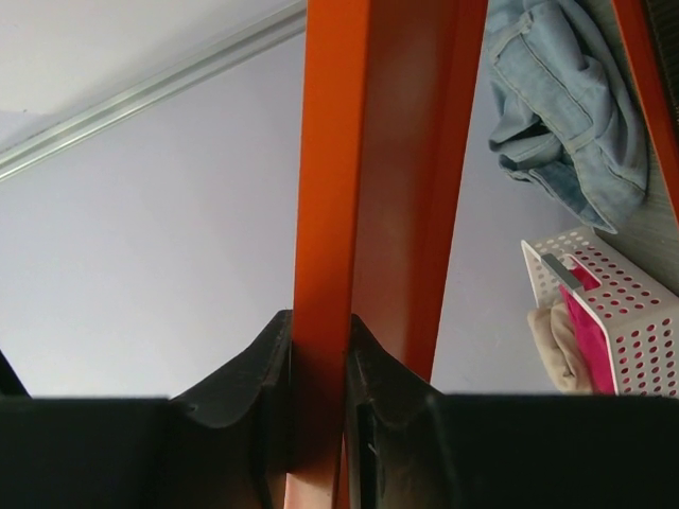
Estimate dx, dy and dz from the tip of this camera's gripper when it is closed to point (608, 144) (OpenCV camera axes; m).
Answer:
(0.249, -0.118, 0.268)

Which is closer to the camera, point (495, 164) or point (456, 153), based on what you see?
point (456, 153)

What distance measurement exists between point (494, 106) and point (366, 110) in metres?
0.61

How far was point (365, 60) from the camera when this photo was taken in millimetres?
99

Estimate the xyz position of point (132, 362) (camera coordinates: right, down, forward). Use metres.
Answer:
(-0.346, 0.180, 0.750)

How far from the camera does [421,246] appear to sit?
220 mm

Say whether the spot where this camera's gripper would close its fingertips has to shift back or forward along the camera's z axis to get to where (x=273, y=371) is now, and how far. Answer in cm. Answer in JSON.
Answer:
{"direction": "back", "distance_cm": 5.9}

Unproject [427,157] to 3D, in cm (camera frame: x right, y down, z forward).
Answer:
(3.9, -4.3, 20.5)

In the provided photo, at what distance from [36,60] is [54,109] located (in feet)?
0.55

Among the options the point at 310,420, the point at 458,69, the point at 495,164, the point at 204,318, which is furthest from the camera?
the point at 204,318

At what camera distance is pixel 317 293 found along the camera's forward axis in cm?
11.1

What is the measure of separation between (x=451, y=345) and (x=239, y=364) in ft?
2.25

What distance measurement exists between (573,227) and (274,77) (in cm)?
46.3

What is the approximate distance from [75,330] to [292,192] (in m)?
0.43

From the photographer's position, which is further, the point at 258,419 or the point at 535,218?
the point at 535,218

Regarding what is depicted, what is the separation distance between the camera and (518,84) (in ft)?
1.55

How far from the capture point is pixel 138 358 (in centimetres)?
74.8

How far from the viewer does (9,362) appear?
75.3cm

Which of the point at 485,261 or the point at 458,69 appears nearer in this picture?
the point at 458,69

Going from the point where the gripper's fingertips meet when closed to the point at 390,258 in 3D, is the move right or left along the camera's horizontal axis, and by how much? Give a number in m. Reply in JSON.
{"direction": "right", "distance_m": 0.027}

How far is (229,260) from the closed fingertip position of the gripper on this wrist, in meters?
0.58

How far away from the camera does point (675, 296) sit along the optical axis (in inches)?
18.21

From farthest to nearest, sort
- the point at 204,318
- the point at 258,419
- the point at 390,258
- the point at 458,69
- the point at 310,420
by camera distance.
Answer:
the point at 204,318
the point at 458,69
the point at 390,258
the point at 310,420
the point at 258,419

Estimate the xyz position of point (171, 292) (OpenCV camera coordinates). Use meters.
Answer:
(-0.266, 0.060, 0.717)

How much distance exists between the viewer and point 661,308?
1.494 ft

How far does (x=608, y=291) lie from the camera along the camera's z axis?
0.50 metres

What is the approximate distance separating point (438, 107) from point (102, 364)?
74.1 centimetres
